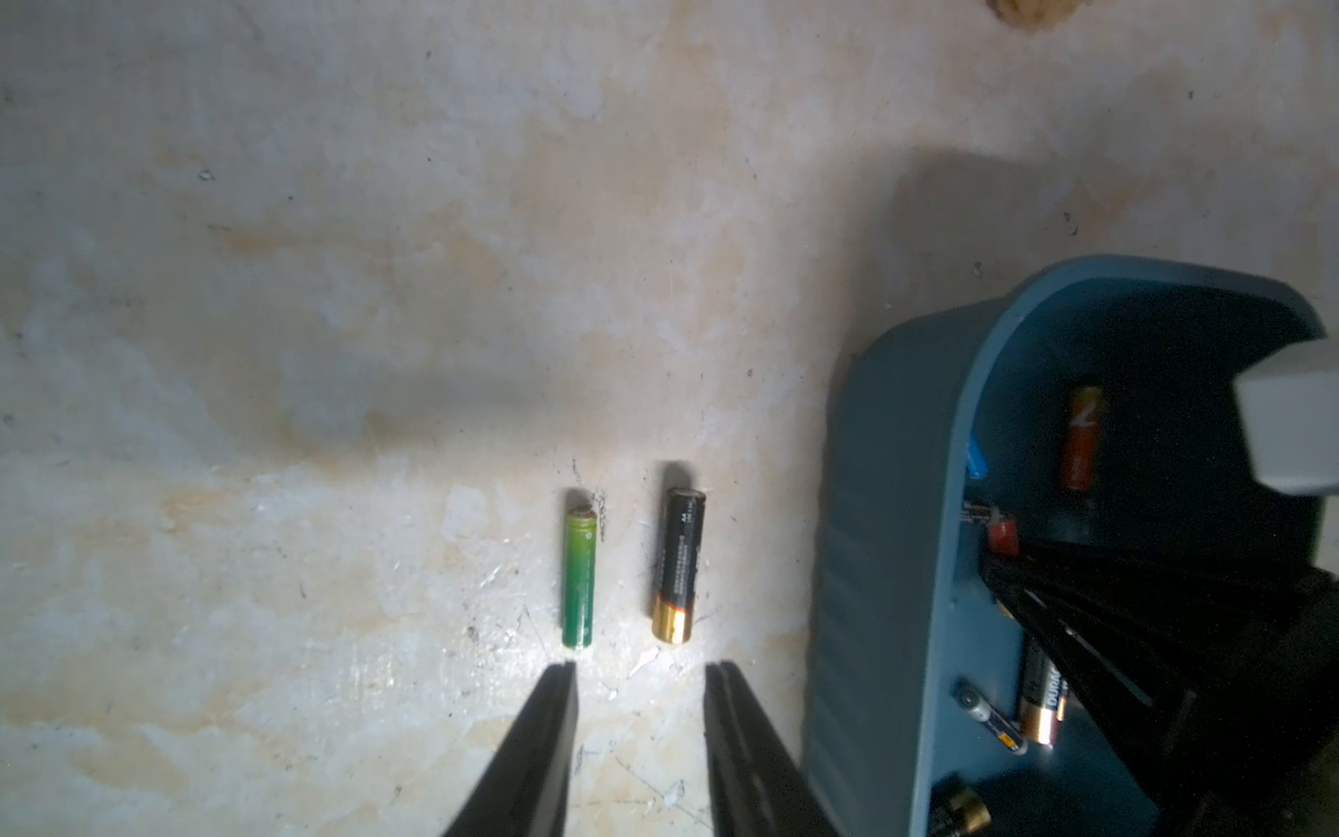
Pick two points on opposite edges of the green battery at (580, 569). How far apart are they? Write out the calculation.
Real size ≈ 4.4 cm
Edges: (578, 647), (582, 506)
Size in the image = √((582 − 578)² + (647 − 506)²) = 141 px
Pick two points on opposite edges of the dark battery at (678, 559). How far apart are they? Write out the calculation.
Real size ≈ 5.0 cm
Edges: (669, 642), (686, 489)
Size in the image = √((686 − 669)² + (642 − 489)²) = 154 px
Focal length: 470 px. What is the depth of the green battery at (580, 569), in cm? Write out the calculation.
Depth = focal length × real size ÷ size in the image = 470 × 4.4 ÷ 141 = 14.7 cm
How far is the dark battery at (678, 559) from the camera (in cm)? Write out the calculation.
Depth = focal length × real size ÷ size in the image = 470 × 5.0 ÷ 154 = 15.3 cm
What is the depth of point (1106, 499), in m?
0.213
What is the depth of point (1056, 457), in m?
0.211
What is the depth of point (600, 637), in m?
0.167
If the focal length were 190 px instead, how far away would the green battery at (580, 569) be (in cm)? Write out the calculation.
Depth = focal length × real size ÷ size in the image = 190 × 4.4 ÷ 141 = 5.9 cm
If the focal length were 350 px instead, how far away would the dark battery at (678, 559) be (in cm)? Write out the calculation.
Depth = focal length × real size ÷ size in the image = 350 × 5.0 ÷ 154 = 11.4 cm
